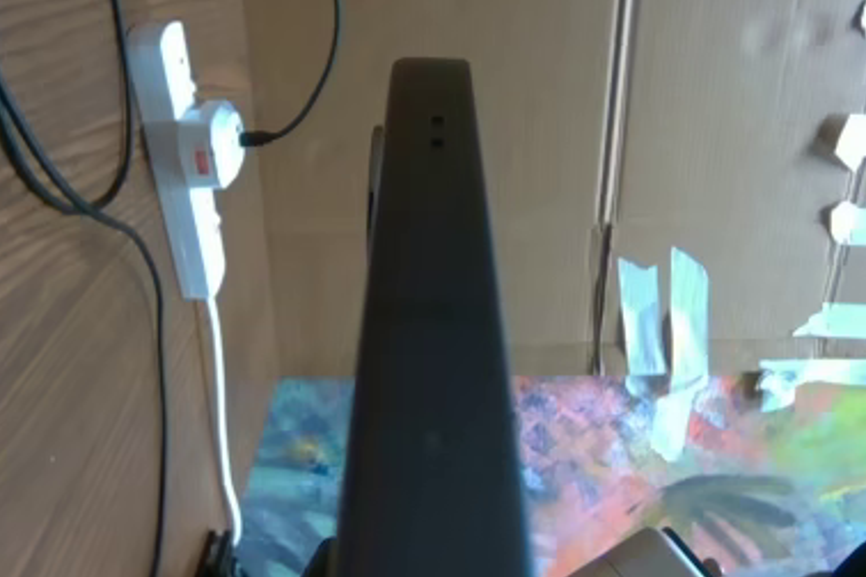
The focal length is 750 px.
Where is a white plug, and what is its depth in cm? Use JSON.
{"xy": [193, 131], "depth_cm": 50.0}
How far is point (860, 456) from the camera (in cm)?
116.4
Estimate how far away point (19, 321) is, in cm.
33.8
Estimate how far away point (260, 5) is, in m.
0.861
